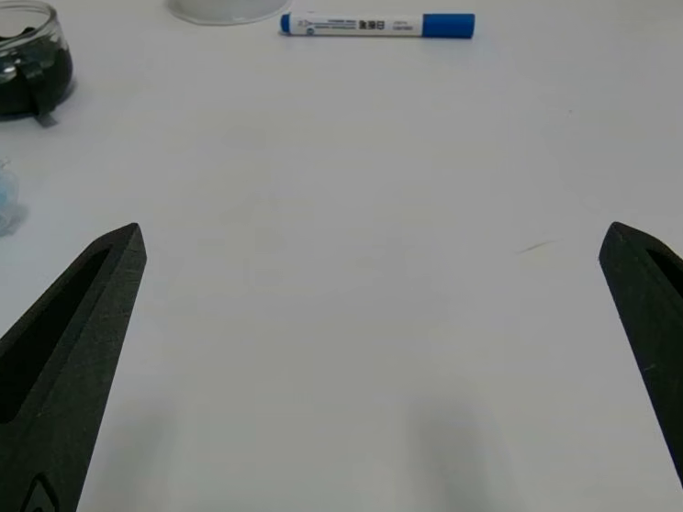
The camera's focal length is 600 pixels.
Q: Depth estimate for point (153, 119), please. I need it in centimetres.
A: 37.6
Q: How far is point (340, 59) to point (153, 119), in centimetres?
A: 14.5
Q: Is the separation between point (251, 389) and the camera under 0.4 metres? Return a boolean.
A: True
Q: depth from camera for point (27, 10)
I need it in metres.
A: 0.386
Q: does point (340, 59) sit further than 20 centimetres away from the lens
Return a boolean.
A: True
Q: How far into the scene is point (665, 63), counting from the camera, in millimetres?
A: 421
